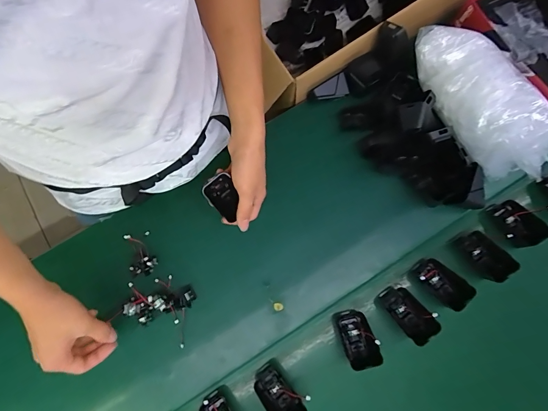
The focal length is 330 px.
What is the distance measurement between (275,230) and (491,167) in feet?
1.082

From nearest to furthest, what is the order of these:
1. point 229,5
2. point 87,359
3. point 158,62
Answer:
point 158,62 → point 229,5 → point 87,359

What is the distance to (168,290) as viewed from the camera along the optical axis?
496 mm

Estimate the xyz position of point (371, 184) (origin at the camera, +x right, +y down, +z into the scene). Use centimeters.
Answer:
(14.9, -3.5, 52.7)

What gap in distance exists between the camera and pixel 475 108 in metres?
0.473

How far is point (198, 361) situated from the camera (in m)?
0.480

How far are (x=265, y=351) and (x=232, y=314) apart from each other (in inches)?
2.68

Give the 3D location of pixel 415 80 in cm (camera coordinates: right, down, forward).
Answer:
(22.4, -20.3, 53.3)

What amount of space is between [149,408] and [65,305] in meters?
0.194

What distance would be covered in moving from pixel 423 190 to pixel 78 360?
541 millimetres

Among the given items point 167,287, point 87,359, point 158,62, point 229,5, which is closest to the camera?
point 158,62

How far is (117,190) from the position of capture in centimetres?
41.7

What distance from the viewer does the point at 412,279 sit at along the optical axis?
53.2cm

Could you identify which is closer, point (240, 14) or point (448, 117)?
point (240, 14)

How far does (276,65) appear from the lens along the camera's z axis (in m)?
0.508

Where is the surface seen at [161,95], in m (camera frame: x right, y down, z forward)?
(-0.109, -0.106, 0.298)

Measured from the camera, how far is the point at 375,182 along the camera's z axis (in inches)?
20.71

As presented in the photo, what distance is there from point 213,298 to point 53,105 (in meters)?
0.354

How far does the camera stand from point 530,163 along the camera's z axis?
1.536ft

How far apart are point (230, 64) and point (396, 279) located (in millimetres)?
399

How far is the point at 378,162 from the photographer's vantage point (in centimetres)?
52.0
